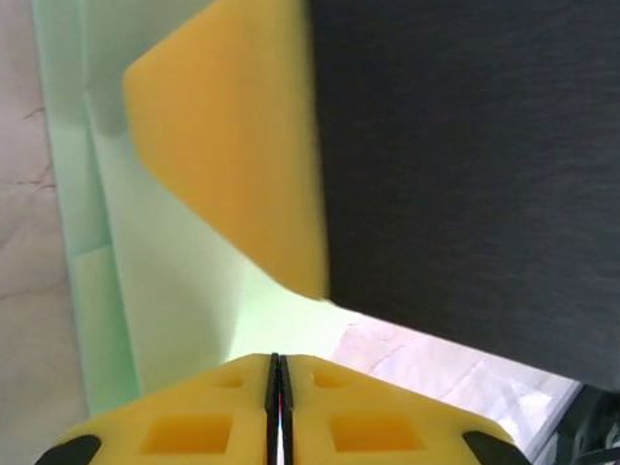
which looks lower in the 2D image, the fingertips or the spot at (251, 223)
the fingertips
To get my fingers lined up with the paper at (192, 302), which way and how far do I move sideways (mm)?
left: 17 mm
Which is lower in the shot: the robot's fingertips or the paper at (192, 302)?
the robot's fingertips
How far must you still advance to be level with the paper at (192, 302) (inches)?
~0.5 in
